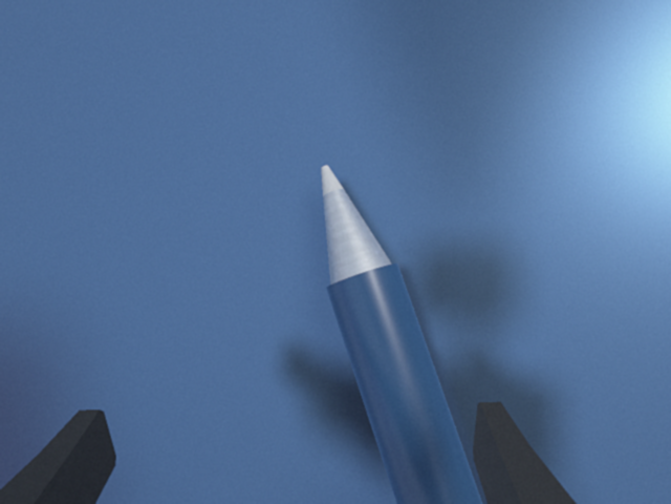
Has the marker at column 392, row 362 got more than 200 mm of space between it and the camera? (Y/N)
N
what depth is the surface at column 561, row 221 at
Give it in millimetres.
Around 108 mm.
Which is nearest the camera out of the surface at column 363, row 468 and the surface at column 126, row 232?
The nearer one is the surface at column 363, row 468.
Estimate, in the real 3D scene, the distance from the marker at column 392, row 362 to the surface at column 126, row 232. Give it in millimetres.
It comes to 85 mm.
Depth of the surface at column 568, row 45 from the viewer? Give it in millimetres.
I'd say 110 mm.
